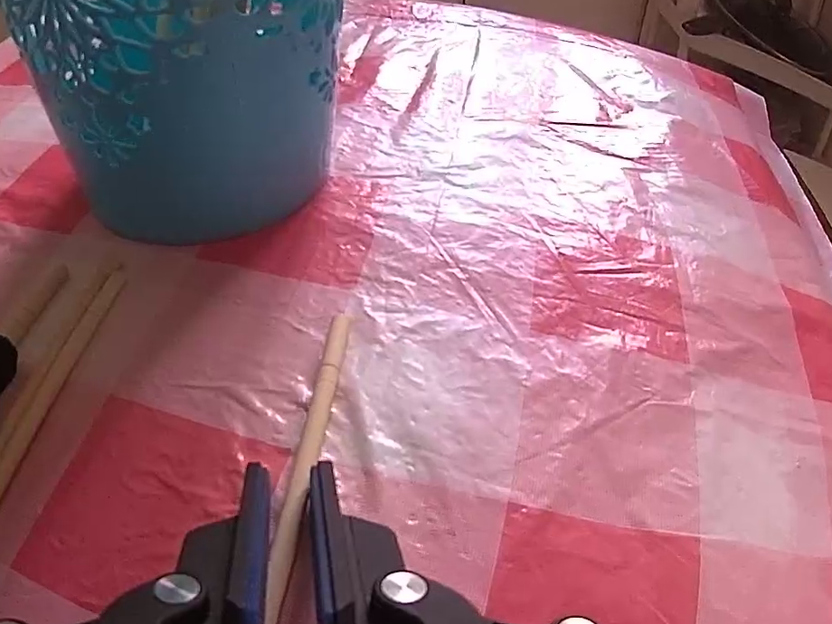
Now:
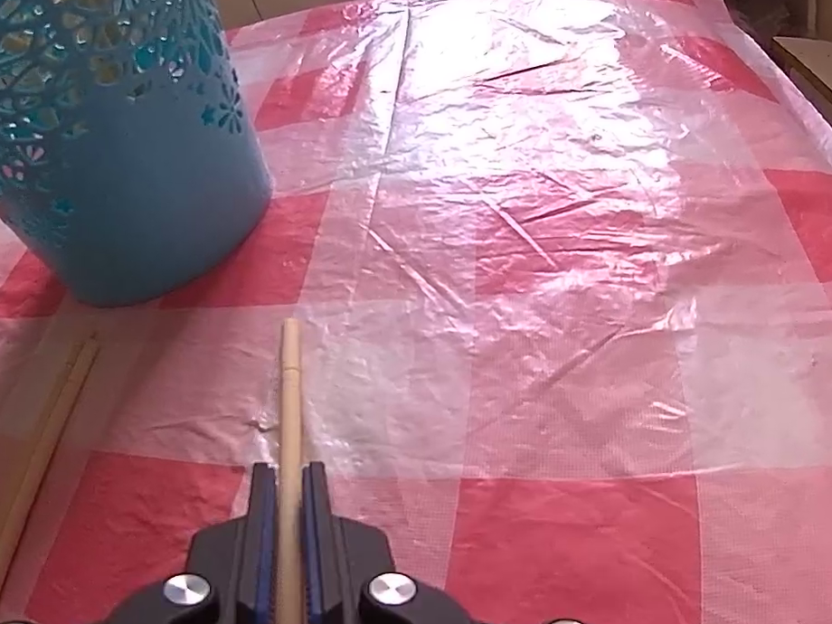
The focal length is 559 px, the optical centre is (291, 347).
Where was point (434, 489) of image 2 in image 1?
[481, 506]
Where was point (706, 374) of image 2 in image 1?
[716, 454]
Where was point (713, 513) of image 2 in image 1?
[709, 573]
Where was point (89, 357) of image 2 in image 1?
[113, 290]
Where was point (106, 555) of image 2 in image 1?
[119, 515]
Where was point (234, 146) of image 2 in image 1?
[320, 114]
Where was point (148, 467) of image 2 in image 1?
[177, 426]
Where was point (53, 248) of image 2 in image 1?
[104, 164]
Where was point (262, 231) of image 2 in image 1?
[319, 206]
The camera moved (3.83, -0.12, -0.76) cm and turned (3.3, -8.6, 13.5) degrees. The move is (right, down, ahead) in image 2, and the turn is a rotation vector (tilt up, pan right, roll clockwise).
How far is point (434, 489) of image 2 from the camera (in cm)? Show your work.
Match in image 1: (481, 506)
Lens distortion: too large to triangulate
Depth ≈ 11.8 cm
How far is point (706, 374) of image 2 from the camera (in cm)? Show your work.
Match in image 1: (716, 454)
Lens distortion: too large to triangulate
Depth ≈ 10.6 cm
